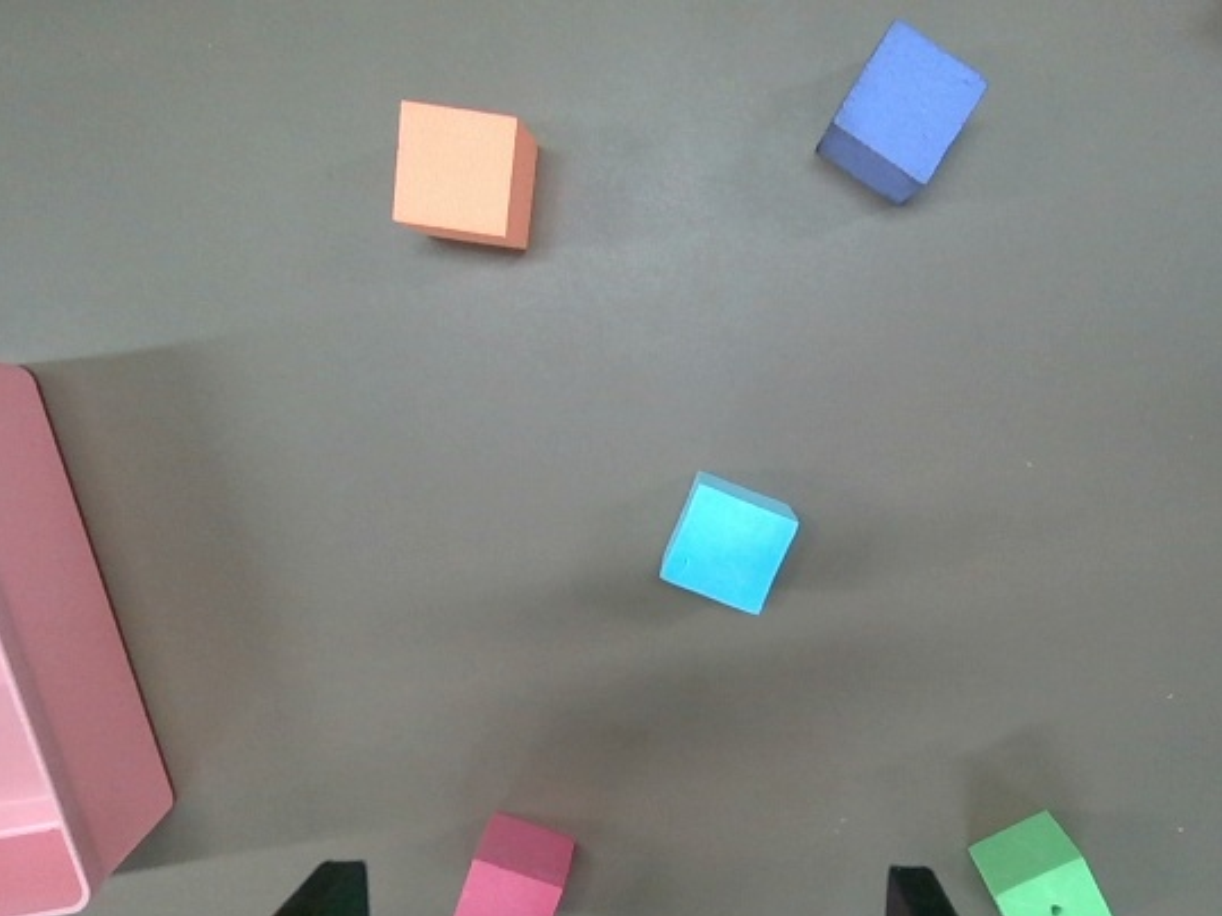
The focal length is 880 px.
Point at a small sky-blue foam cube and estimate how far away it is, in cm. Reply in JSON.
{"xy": [733, 533], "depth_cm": 49.4}
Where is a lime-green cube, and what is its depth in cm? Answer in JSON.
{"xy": [1039, 883], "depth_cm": 54.4}
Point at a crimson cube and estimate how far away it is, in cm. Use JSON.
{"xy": [522, 862], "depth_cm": 55.7}
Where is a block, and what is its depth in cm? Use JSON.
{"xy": [914, 96], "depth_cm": 44.6}
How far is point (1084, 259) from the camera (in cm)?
51.8
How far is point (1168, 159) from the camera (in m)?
0.507
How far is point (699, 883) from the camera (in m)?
0.609
